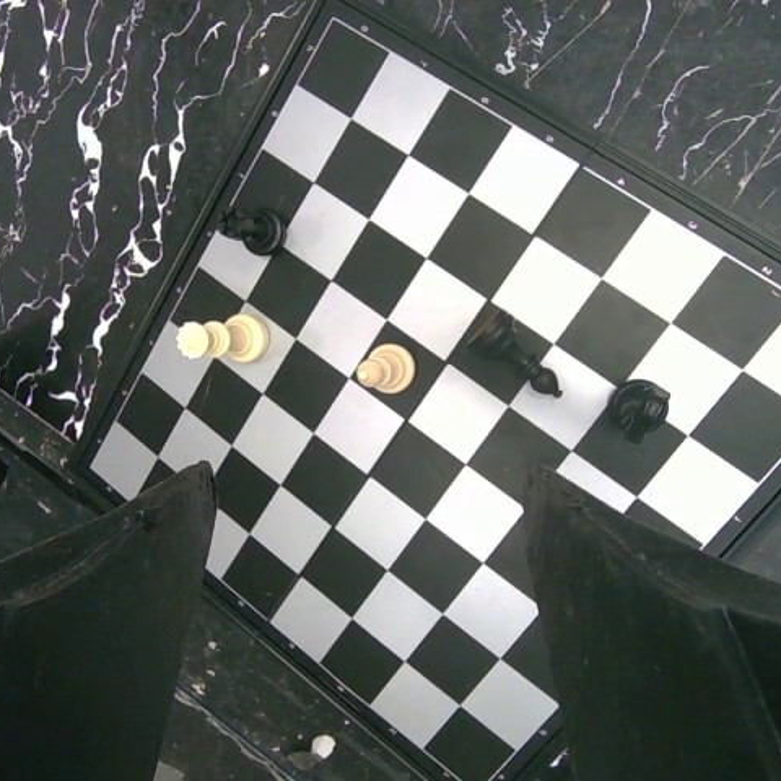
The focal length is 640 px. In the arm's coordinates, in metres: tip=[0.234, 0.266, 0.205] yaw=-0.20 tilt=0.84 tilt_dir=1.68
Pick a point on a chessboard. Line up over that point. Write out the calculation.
Chessboard: at (438, 207)
Going straight down, the gripper lands at: (481, 414)
Offset right in the image ≈ -0.022 m
Offset up in the image ≈ 0.099 m
Image right, in the arm's axes = (cos(yaw), sin(yaw)) = (cos(-0.20), sin(-0.20)) = (0.980, -0.199)
Image up, in the arm's axes = (-sin(yaw), cos(yaw)) = (0.199, 0.980)
Move = offset right · image right + offset up · image up = -0.022 · (0.980, -0.199) + 0.099 · (0.199, 0.980) = (-0.002, 0.101) m
Target = tip + move = (0.234, 0.266) + (-0.002, 0.101) = (0.232, 0.367) m
Length of the move = √((-0.002)² + 0.101²) = 0.101 m
Lined up before moving (within 0.02 m)? 0.101 ≥ 0.02, so no
